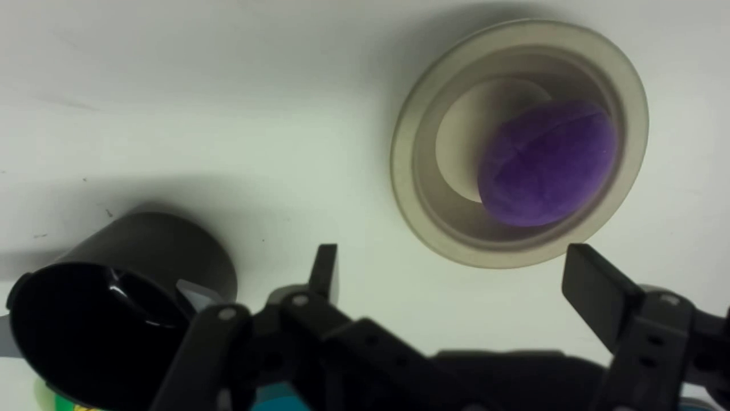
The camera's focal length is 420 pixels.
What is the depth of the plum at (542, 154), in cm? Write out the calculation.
True span ~ 6.2 cm
Edges: (520, 114), (574, 211)
Span in pixels = sqrt((574 - 520)**2 + (211 - 114)**2) = 111 px
Distance from the camera = focal length * true span / span in pixels = 420 * 6.2 / 111 = 23.5 cm
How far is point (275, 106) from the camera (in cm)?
27.7
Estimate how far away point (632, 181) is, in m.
0.26
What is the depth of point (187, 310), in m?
0.24
